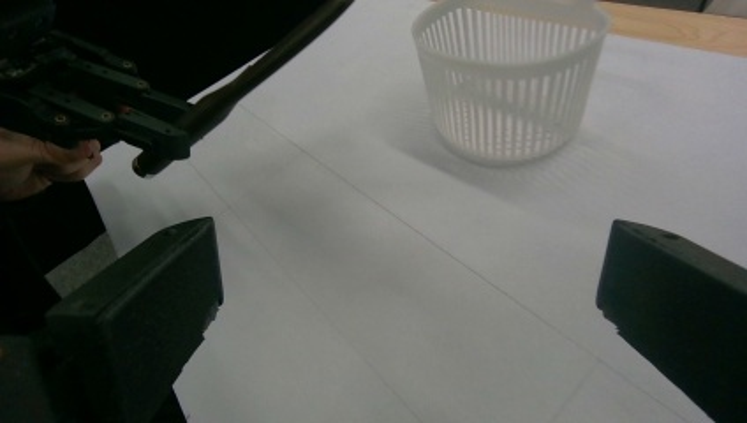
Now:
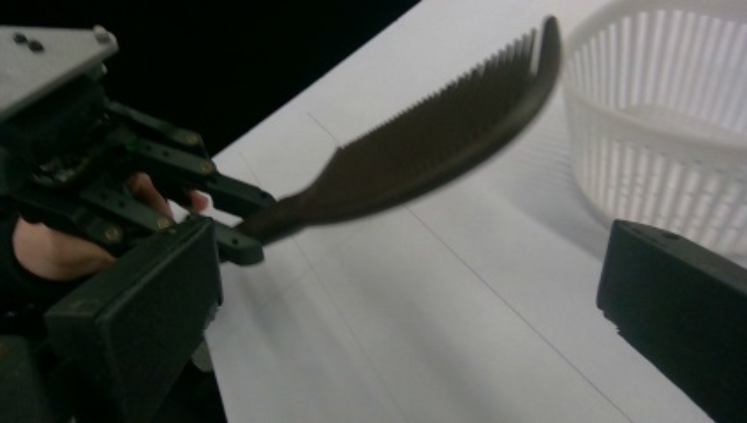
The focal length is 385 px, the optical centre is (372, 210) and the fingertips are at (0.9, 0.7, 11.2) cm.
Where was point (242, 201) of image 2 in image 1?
[170, 108]
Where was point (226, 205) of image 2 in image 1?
[159, 115]
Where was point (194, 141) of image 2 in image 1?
[129, 66]
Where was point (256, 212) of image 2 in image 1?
[181, 116]
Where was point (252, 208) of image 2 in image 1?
[178, 114]
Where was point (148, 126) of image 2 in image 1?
[88, 49]
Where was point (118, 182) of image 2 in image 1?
[61, 94]
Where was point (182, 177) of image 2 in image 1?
[118, 94]
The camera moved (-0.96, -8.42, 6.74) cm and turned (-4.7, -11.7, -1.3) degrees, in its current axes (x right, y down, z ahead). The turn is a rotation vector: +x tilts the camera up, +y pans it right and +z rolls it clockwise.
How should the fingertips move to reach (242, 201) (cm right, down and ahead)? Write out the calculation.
Match in image 1: (170, 108)
Lens distortion: small
Corrected for the turn = (170, 108) rotated by (4.7, 11.7, 1.3) degrees = (261, 79)
Parallax in y = 79 − 201 = -122 px
Pixels from centre = 79 − 210 = -131 px
Depth = (focal length × move down − pixels from centre × move ahead) / parallax = (385 × (-8.42) − (-131) × 6.74) / (-122) = (-3241.7 − (-882.94)) / (-122) = -2358.76 / (-122) = 19.3 cm
Right of the camera = (x − centre x) × depth / focal length = (242 − 372) × 19.3 / 385 = -6.5 cm
Down from the camera = (y − centre y) × depth / focal length = (201 − 210) × 19.3 / 385 = -0.5 cm
Offset = (right, down, depth) − fingertips = (-6.5, -0.5, 19.3) − (0.9, 0.7, 11.2) = (-7.4, -1.2, 8.1) cm
Would the fingertips close on that exact spot? no
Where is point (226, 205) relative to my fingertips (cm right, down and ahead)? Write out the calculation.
Match in image 1: (159, 115)
Lens distortion: small
Corrected for the turn = (159, 115) rotated by (4.7, 11.7, 1.3) degrees = (251, 87)
Parallax in y = 87 − 205 = -118 px
Pixels from centre = 87 − 210 = -123 px
Depth = (focal length × move down − pixels from centre × move ahead) / parallax = (385 × (-8.42) − (-123) × 6.74) / (-118) = (-3241.7 − (-829.02)) / (-118) = -2412.68 / (-118) = 20.4 cm
Right of the camera = (x − centre x) × depth / focal length = (226 − 372) × 20.4 / 385 = -7.7 cm
Down from the camera = (y − centre y) × depth / focal length = (205 − 210) × 20.4 / 385 = -0.3 cm
Offset = (right, down, depth) − fingertips = (-7.7, -0.3, 20.4) − (0.9, 0.7, 11.2) = (-8.6, -1.0, 9.2) cm
Would the fingertips close on that exact spot? no
